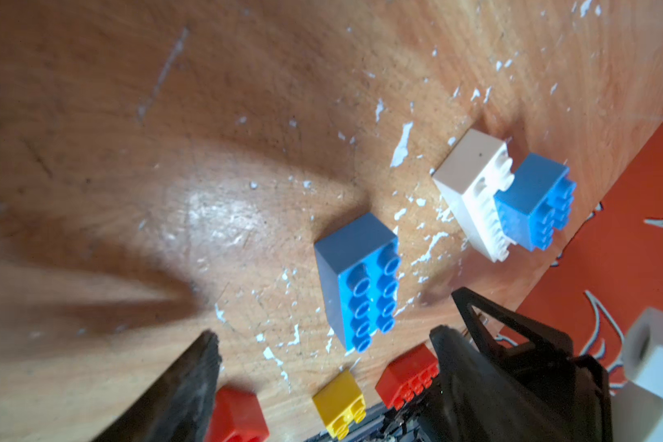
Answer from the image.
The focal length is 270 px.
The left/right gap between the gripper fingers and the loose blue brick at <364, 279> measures 0.7 inches right.
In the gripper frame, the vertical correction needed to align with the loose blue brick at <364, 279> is 0.4 inches up.
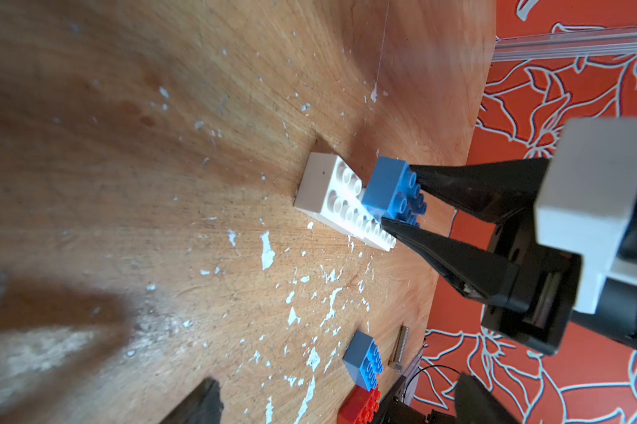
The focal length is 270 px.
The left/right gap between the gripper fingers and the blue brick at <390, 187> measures 1.5 inches right.
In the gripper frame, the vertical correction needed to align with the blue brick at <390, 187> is 1.4 inches up.
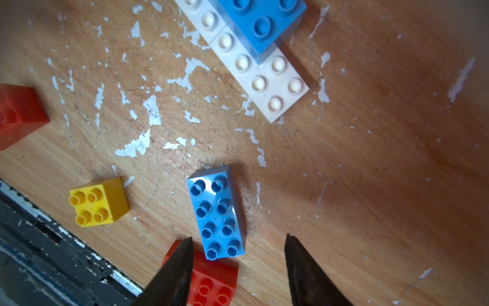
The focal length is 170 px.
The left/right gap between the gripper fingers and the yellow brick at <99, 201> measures 4.6 inches left.
